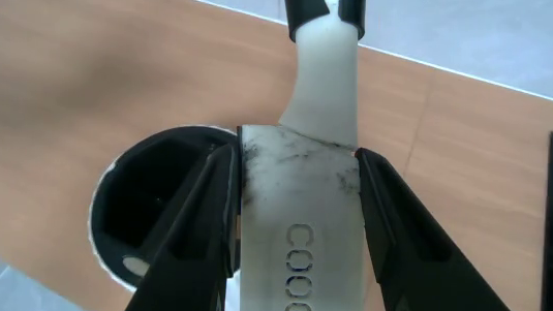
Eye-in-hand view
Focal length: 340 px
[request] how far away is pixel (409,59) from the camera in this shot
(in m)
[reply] Roughly 0.59 m
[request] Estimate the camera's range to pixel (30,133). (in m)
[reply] Roughly 0.55 m
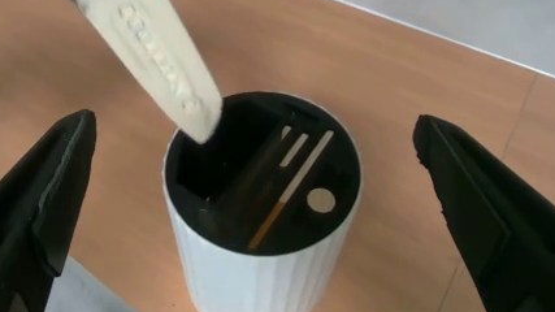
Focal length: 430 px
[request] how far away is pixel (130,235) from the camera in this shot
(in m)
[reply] Roughly 0.47 m
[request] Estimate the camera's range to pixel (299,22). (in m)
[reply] Roughly 0.71 m
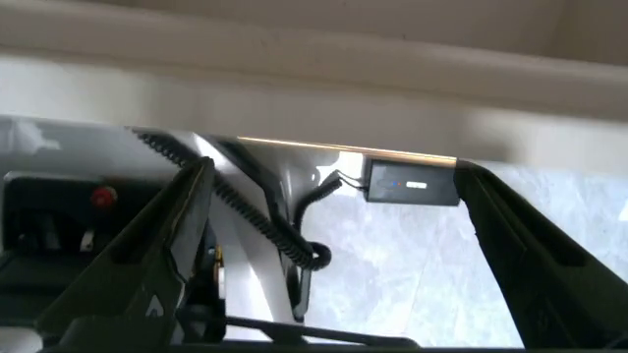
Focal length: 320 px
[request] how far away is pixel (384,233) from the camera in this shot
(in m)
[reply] Roughly 0.77 m
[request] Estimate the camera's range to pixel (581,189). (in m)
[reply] Roughly 0.73 m
